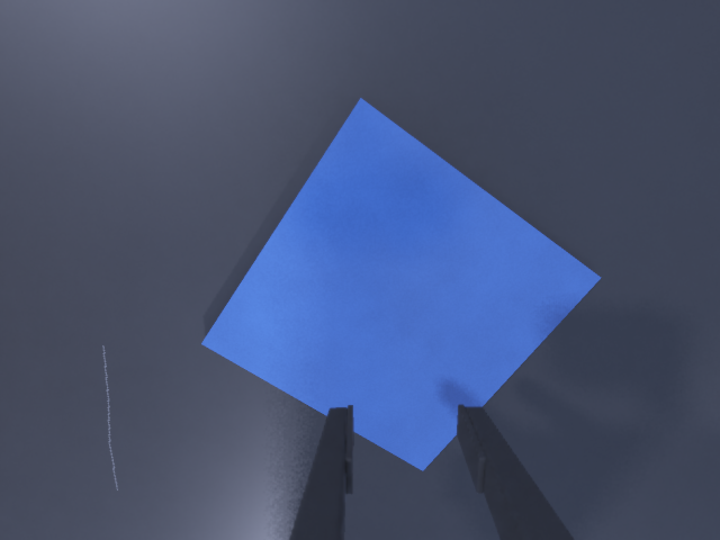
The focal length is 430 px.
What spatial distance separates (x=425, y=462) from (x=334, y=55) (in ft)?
0.53

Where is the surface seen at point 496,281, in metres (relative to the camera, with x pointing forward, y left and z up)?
(0.157, -0.050, -0.004)

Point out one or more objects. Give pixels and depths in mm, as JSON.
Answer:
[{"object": "tile", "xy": [396, 291], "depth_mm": 158}]

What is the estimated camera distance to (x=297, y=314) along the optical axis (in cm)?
16.1

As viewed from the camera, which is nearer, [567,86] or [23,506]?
[567,86]

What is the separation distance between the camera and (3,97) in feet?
0.46

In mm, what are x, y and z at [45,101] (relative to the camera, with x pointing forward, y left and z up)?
(142, 103, 55)

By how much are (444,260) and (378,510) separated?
12.2 centimetres

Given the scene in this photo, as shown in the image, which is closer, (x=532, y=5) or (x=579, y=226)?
(x=532, y=5)

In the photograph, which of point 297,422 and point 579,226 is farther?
point 297,422

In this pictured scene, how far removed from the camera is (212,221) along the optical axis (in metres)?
0.15

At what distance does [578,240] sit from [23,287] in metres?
0.21

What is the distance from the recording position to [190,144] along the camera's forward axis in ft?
0.48

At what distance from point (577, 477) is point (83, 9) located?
10.09 inches

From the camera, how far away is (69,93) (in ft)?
0.46

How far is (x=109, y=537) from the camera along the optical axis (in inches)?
7.94

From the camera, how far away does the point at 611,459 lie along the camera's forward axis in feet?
0.62

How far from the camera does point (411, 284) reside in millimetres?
158
